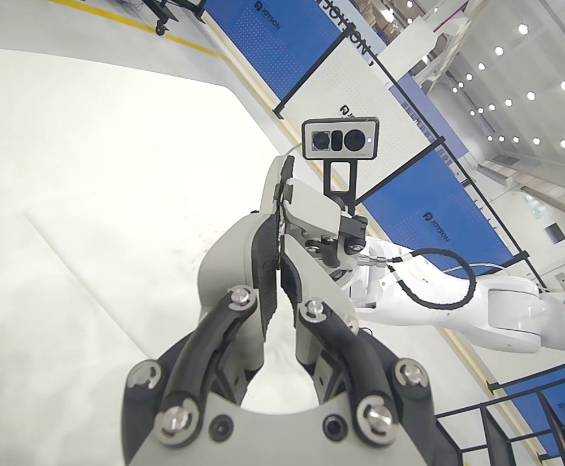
Of the surface at (57, 406) and the surface at (474, 216), the lower depth value goes to the surface at (57, 406).
The scene depth at the surface at (48, 372) is 0.19 m.
Along the camera's viewing axis, the surface at (177, 225) is 0.36 m out.
